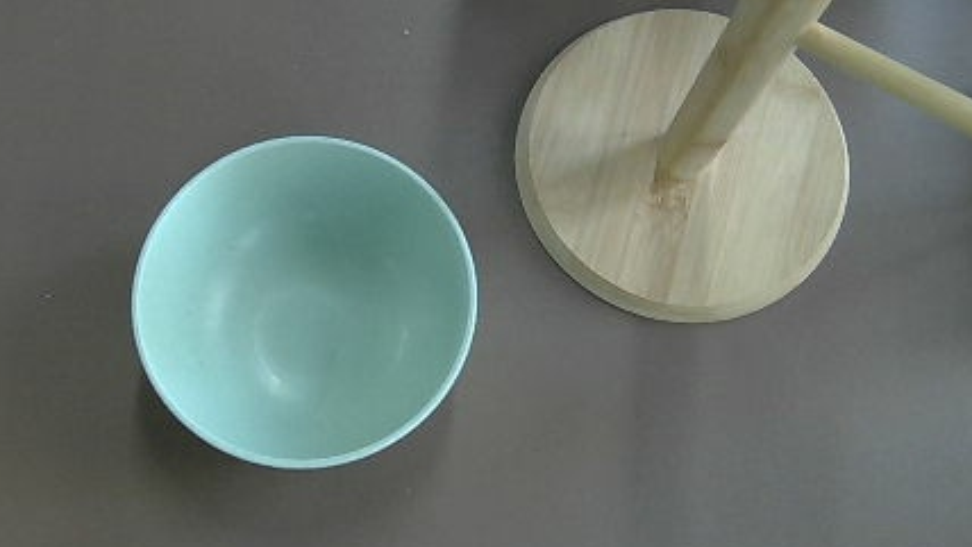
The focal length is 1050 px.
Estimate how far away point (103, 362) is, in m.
0.460
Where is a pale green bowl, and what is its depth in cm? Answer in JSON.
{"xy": [305, 275], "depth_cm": 45.5}
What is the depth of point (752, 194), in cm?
46.9
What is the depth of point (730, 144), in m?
0.474
